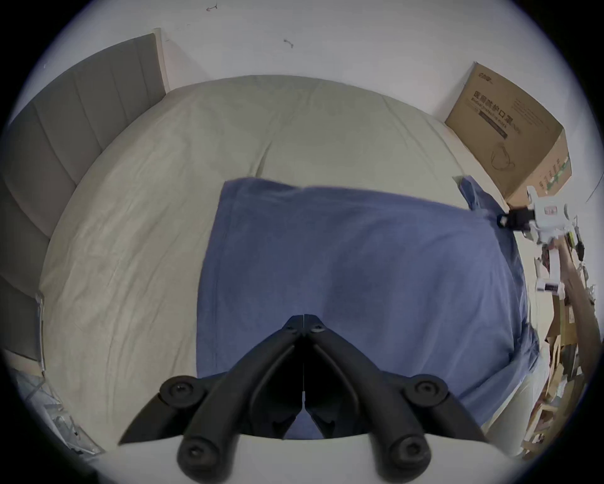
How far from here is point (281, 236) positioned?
18.5cm

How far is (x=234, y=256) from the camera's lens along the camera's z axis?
169mm

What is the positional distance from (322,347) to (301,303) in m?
0.085

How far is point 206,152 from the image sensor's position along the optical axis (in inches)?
9.45

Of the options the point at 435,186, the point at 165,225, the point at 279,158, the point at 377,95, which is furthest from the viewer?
the point at 377,95

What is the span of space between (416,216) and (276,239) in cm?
20.4

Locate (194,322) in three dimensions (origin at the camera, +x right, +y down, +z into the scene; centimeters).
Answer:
(-9.8, 7.3, 13.4)

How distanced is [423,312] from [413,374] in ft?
0.231

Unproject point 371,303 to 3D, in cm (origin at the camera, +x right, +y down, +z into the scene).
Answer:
(6.9, 6.0, 16.4)

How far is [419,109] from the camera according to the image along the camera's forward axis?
24.58 inches

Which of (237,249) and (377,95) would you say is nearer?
(237,249)

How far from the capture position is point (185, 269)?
0.155m

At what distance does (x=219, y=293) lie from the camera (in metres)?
0.150

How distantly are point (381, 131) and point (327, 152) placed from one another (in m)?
0.210

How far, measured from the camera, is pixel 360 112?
0.390 metres

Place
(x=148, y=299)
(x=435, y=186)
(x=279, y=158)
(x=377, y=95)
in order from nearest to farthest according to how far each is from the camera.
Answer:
(x=148, y=299) → (x=279, y=158) → (x=435, y=186) → (x=377, y=95)

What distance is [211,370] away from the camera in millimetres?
116

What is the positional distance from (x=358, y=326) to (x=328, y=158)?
237mm

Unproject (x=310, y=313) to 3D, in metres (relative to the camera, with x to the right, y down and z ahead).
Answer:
(0.007, 0.063, 0.153)

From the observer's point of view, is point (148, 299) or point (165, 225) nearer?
point (148, 299)

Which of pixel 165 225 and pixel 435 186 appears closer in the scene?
pixel 165 225

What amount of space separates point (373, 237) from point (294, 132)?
234 millimetres

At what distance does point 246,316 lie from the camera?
144mm
